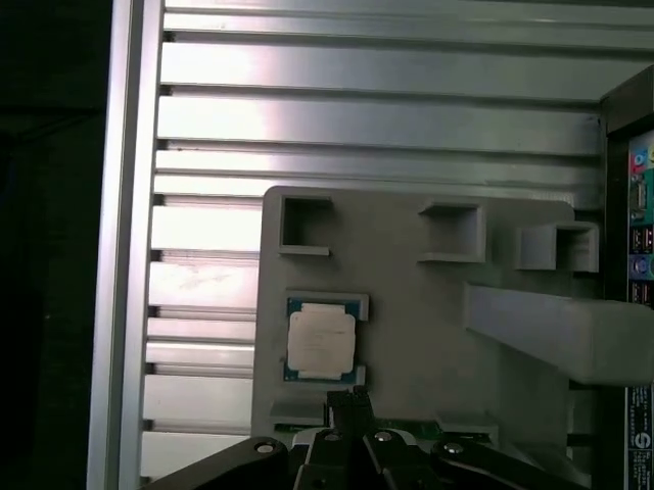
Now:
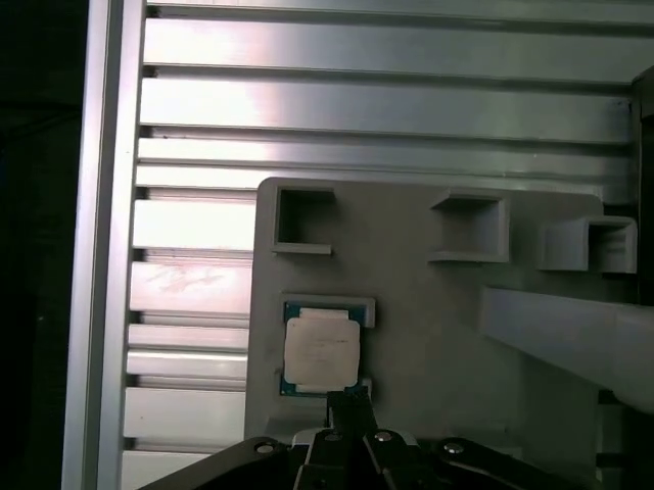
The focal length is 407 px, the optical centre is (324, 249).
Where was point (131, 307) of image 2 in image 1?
[149, 303]
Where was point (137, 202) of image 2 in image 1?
[155, 208]
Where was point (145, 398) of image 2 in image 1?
[162, 384]
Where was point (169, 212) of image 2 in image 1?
[183, 217]
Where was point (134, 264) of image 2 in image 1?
[152, 264]
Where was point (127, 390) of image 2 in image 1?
[146, 377]
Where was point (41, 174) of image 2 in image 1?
[48, 176]
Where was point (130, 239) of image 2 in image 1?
[148, 241]
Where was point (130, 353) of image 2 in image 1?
[149, 344]
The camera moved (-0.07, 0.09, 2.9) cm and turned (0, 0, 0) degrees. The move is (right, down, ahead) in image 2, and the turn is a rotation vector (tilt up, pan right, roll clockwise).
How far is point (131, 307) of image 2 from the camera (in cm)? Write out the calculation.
In image 1: (149, 303)
Lens distortion: small
Corrected for the turn = (149, 303) rotated by (0, 0, 0) degrees = (149, 303)
Disparity in x = 149 - 131 = 18 px
Pixels from centre = 149 - 324 = -175 px
Depth = (focal length * move right - pixels from centre * move ahead) / disparity = (407 * (-0.07) - (-175) * 2.9) / 18 = (-28.49 - (-507.5)) / 18 = 479.01 / 18 = 26.6 cm
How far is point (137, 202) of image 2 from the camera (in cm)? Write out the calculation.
In image 1: (155, 208)
Lens distortion: small
Corrected for the turn = (155, 208) rotated by (0, 0, 0) degrees = (155, 208)
Disparity in x = 155 - 137 = 18 px
Pixels from centre = 155 - 324 = -169 px
Depth = (focal length * move right - pixels from centre * move ahead) / disparity = (407 * (-0.07) - (-169) * 2.9) / 18 = (-28.49 - (-490.1)) / 18 = 461.61 / 18 = 25.6 cm
